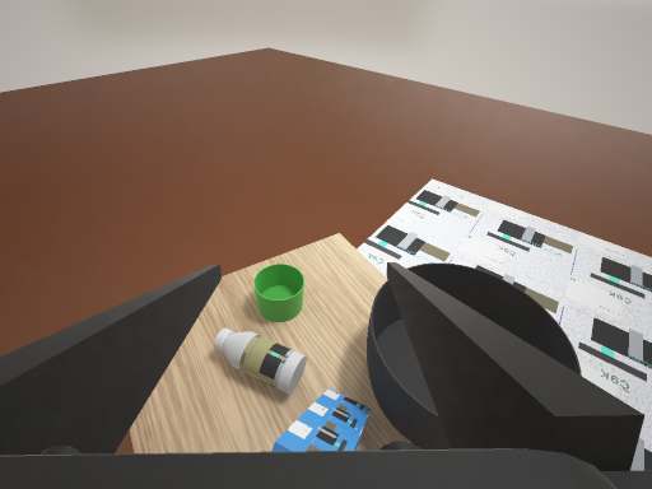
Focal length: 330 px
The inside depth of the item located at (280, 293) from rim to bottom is 47 mm.
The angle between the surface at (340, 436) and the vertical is 43 degrees.
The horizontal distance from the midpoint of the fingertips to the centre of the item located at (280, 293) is 245 mm.
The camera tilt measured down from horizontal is 40 degrees.
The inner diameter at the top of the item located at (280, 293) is 73 mm.
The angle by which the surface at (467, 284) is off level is 87 degrees.
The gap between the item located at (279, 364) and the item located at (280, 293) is 44 mm.
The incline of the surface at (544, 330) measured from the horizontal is 88 degrees.
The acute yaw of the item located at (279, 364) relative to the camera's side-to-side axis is 25 degrees.
